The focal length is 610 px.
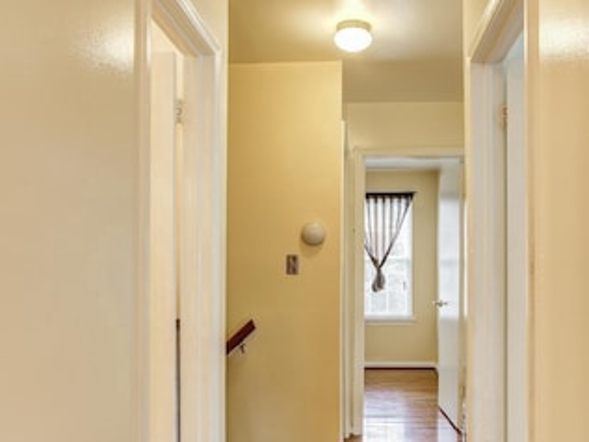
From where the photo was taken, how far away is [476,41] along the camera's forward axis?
2.39 meters

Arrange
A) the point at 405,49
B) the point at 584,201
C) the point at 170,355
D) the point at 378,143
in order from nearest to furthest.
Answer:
the point at 584,201 → the point at 170,355 → the point at 405,49 → the point at 378,143

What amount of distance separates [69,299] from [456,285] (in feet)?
13.1

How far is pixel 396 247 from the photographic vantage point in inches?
325

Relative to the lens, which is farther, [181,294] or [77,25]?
[181,294]

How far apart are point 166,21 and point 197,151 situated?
0.54 m

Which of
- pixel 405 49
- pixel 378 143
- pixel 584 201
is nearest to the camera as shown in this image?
pixel 584 201

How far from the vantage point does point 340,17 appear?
3116mm

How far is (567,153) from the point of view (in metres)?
1.30

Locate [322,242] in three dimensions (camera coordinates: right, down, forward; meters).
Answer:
(0.17, 0.14, 3.70)

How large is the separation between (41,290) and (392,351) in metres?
7.42

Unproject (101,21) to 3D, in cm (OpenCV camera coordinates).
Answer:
(-42, -44, 142)

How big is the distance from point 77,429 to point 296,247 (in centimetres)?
255

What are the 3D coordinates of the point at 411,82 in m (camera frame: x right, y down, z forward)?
(0.79, -0.91, 4.15)

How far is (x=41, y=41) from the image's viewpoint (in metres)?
1.14

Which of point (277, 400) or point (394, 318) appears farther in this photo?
point (394, 318)

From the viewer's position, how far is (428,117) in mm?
4575

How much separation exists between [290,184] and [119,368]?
94.6 inches

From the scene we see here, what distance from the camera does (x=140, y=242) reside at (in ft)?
5.29

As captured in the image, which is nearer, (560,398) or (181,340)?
(560,398)

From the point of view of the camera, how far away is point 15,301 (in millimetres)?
1033

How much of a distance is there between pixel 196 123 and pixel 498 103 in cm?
125

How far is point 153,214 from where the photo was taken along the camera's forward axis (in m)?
2.44
